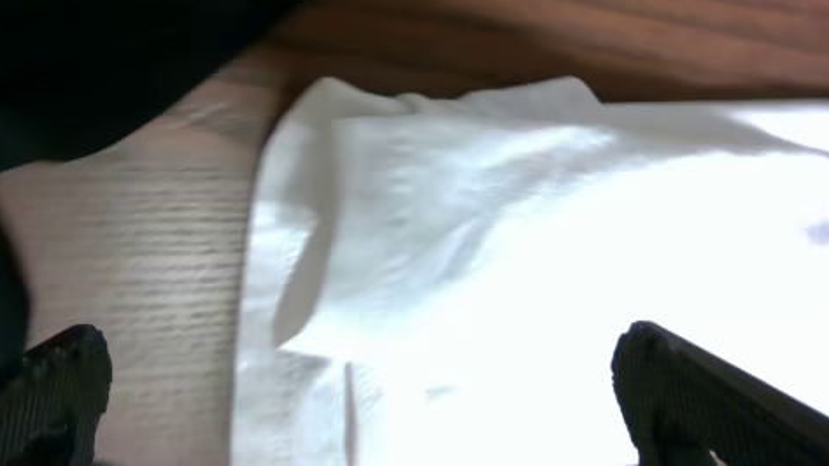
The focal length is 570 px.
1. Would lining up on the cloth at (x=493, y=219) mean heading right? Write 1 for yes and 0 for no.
1
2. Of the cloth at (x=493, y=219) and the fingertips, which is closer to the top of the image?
the cloth at (x=493, y=219)
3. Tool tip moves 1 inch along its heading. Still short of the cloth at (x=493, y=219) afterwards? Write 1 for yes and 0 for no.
1
